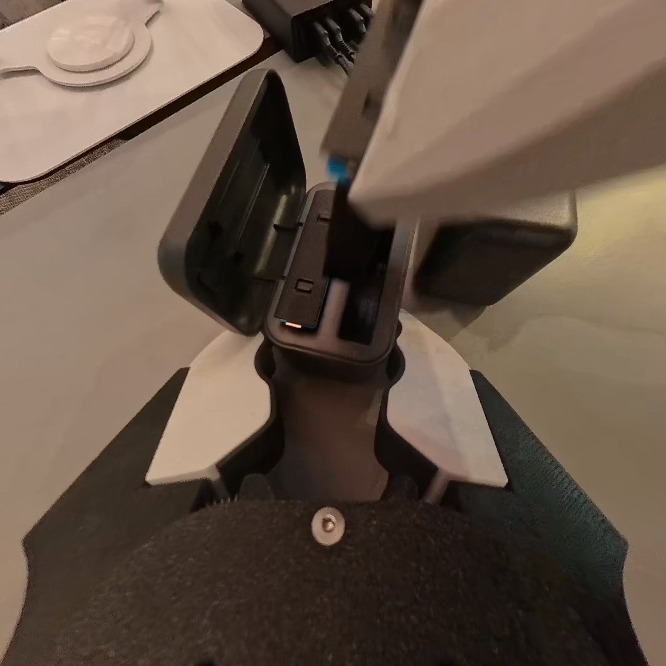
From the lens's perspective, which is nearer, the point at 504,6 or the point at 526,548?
the point at 504,6

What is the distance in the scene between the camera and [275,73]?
0.083m

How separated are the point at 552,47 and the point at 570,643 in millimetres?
67

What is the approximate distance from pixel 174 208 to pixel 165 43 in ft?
0.525

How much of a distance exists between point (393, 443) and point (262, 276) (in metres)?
0.076

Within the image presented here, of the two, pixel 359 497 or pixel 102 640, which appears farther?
pixel 359 497

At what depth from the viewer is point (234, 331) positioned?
9.6cm

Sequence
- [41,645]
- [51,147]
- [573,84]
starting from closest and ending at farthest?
1. [573,84]
2. [41,645]
3. [51,147]

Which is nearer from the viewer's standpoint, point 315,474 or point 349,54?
point 315,474

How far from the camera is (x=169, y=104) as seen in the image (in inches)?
8.27

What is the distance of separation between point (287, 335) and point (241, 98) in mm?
70

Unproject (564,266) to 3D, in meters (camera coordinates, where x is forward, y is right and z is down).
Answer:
(0.161, 0.133, -0.038)

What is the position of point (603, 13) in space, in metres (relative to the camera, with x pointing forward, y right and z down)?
(0.016, 0.016, -0.019)

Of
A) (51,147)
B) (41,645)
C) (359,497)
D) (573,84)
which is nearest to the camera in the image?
(573,84)

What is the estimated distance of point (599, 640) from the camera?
41 millimetres

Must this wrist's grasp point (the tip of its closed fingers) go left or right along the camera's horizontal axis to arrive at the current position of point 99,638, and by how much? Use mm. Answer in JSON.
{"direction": "left", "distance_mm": 30}

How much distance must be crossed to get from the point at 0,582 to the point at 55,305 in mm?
128

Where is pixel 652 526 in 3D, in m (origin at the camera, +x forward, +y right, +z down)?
(0.121, 0.138, 0.084)

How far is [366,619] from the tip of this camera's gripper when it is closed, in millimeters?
116

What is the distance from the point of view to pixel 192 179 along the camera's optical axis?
0.071 m

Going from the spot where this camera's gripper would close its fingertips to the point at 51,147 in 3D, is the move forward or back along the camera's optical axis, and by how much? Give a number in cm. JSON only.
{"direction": "forward", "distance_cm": 4.6}

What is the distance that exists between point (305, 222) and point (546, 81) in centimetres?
9.5

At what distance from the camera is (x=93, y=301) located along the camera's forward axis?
158 millimetres

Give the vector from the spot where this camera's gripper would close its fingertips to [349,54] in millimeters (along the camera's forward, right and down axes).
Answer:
(58, 13, -191)

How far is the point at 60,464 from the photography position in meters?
0.132

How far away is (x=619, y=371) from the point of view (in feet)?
0.465

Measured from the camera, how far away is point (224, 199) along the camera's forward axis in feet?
0.260
